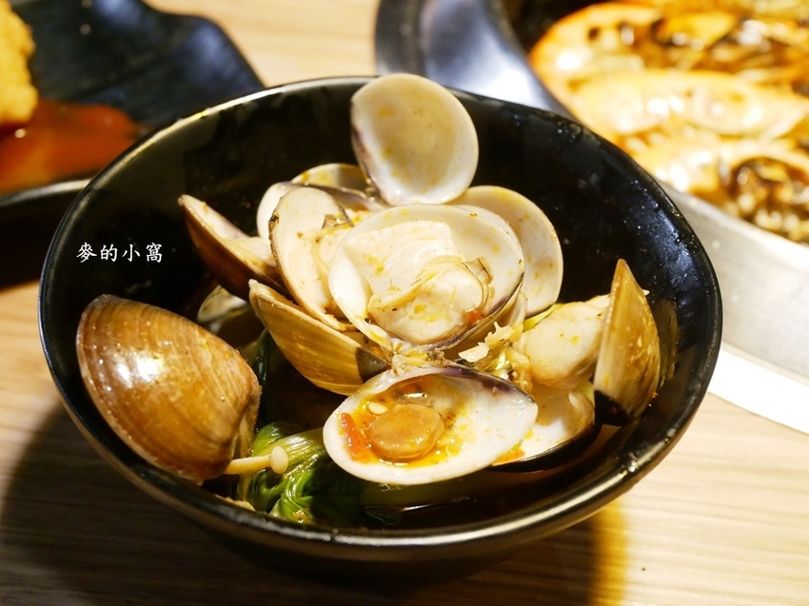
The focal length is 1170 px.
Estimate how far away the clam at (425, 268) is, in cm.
25.2
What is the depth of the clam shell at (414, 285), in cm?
25.2
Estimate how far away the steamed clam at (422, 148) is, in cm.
28.0
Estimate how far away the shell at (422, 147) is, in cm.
28.0
